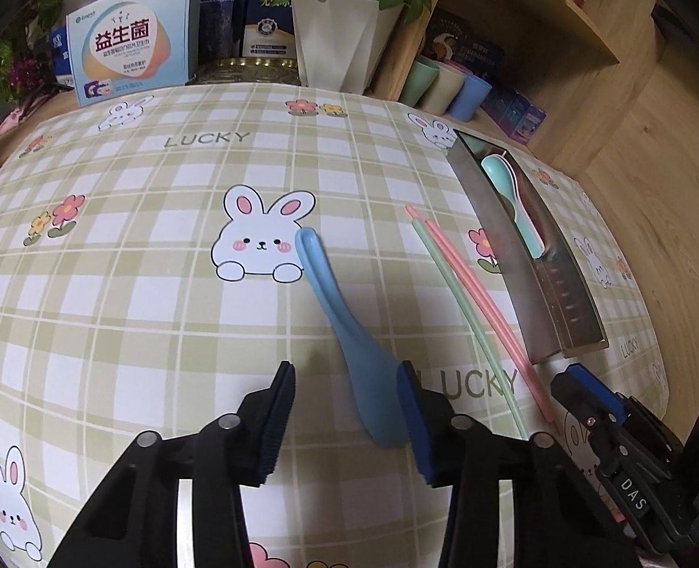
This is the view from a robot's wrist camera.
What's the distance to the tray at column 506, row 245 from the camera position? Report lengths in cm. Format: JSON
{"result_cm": 23.3}
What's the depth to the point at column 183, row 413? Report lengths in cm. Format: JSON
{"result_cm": 12.5}
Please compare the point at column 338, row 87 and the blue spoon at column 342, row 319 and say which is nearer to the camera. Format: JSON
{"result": "blue spoon at column 342, row 319"}
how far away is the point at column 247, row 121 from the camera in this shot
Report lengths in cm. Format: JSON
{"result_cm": 27.7}
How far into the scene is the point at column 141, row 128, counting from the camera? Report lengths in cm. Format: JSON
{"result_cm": 24.0}
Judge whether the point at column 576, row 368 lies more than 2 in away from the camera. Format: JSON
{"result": true}
